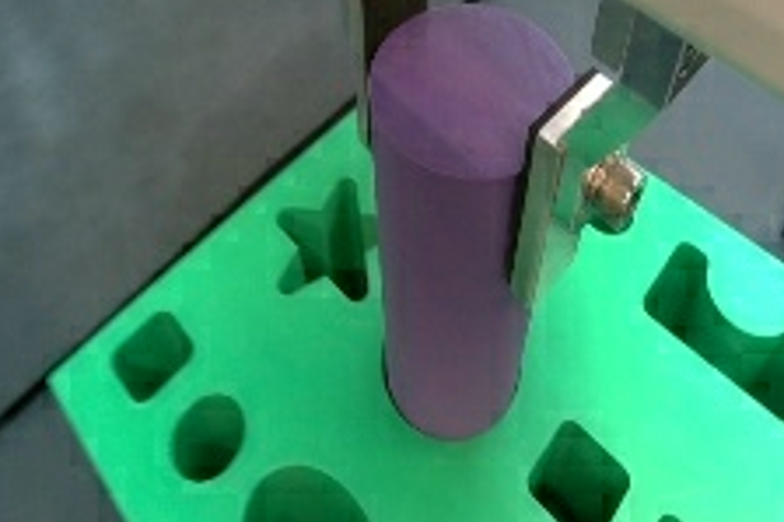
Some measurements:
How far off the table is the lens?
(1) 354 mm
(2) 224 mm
2
